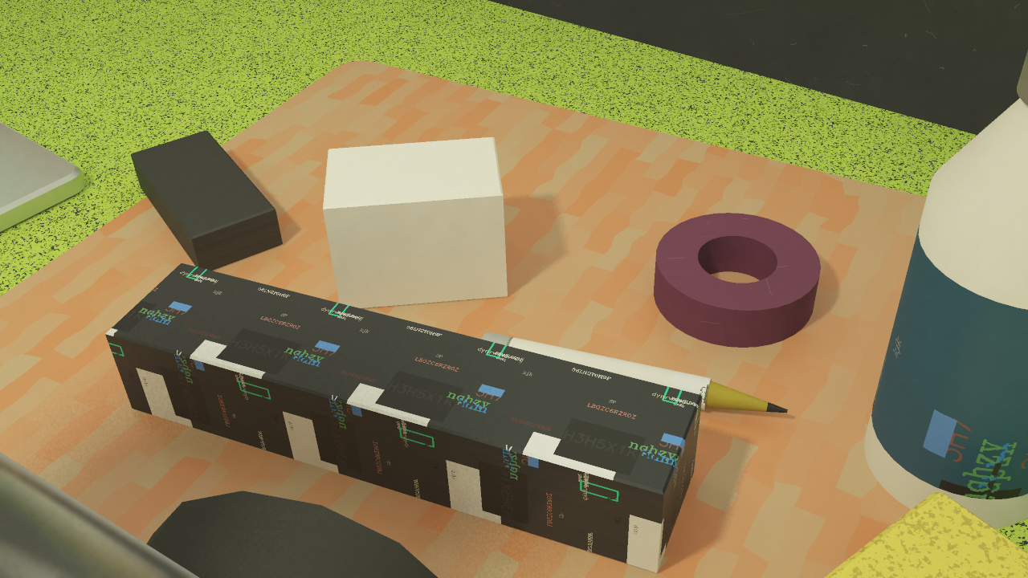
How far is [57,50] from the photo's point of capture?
0.64 metres

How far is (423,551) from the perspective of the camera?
1.120 feet

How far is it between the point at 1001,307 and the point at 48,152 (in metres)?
0.44

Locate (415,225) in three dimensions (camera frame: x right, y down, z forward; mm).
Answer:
(-39, -25, 415)

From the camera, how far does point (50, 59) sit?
0.64m

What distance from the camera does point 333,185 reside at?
0.42 metres

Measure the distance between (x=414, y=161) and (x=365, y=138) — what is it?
12.8 centimetres

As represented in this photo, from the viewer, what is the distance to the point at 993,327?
29.3 centimetres

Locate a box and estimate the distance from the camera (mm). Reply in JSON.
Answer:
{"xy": [417, 409], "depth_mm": 337}

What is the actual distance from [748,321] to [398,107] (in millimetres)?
255

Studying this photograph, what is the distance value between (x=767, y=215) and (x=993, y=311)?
0.648 ft

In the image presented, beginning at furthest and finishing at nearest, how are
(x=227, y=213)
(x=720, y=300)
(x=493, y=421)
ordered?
(x=227, y=213)
(x=720, y=300)
(x=493, y=421)

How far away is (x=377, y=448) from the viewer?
350 millimetres

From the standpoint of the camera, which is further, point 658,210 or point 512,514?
point 658,210

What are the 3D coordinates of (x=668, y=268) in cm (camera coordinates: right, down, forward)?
(6.2, -0.8, 42.3)

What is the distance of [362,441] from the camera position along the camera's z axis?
1.150 feet

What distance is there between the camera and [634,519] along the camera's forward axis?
1.049ft

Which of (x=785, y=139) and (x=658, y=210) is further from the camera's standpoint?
(x=785, y=139)
